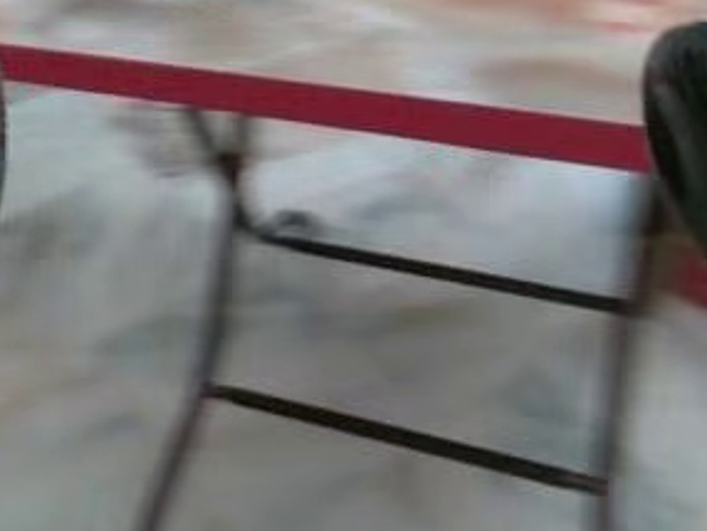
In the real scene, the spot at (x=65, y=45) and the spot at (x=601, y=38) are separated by 208 millimetres, point to point.
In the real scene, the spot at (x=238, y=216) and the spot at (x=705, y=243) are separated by 902 millimetres, point to point.
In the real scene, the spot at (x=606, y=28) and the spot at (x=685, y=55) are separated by 304 millimetres, point to point.
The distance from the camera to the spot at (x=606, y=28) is 383 millimetres.
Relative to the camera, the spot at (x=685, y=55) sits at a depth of 94 millimetres.
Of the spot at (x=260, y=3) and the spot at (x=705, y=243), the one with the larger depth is the spot at (x=260, y=3).
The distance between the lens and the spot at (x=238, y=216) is 986 millimetres.
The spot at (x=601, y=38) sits 378 millimetres from the camera.
